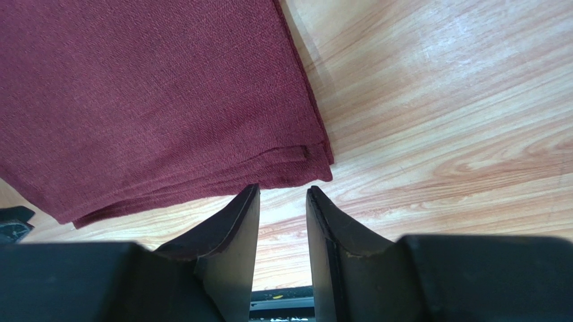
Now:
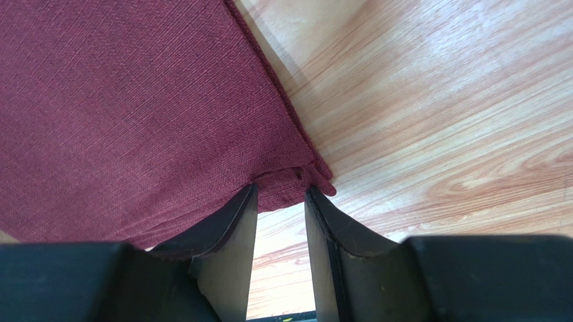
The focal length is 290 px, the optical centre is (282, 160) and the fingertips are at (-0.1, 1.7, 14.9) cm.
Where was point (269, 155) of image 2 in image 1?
[283, 131]
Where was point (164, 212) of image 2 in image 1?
[168, 177]
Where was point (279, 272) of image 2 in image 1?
[280, 243]
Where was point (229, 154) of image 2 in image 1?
[245, 127]
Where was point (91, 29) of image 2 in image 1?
out of view
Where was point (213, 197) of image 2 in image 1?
[220, 166]
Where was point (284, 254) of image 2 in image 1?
[287, 226]
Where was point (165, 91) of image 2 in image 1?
[193, 60]
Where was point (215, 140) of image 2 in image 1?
[233, 112]
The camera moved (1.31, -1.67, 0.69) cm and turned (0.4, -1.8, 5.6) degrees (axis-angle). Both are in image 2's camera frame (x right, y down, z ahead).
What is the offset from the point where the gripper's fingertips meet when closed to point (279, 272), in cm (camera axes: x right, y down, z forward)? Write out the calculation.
In image 1: (280, 243)
Lens distortion: small
With the camera's turn undone = (280, 243) rotated by (-0.4, 1.8, -5.6) degrees = (297, 245)
Disparity in y = 245 - 272 = -27 px
Pixels from centre = 245 - 160 = 85 px
Depth = (focal length * move down - pixels from centre * move ahead) / disparity = (290 * (-1.67) - 85 * 0.69) / (-27) = (-484.3 - 58.65) / (-27) = -542.95 / (-27) = 20.1 cm
Right of the camera = (x - centre x) * depth / focal length = (279 - 282) * 20.1 / 290 = -0.2 cm
Down from the camera = (y - centre y) * depth / focal length = (272 - 160) * 20.1 / 290 = 7.8 cm
Offset = (right, down, depth) - fingertips = (-0.2, 7.8, 20.1) - (-0.1, 1.7, 14.9) = (-0.1, 6.1, 5.2) cm
Between the fingers? no
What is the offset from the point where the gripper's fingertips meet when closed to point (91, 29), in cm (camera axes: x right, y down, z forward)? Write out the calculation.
In image 1: out of view, so can't triangulate
Estimated depth ~ 13.0 cm
Right of the camera ~ -8.7 cm
Down from the camera ~ -6.0 cm
Offset = (right, down, depth) - fingertips = (-8.7, -6.0, 13.0) - (-0.1, 1.7, 14.9) = (-8.6, -7.7, -1.9) cm
Between the fingers? no
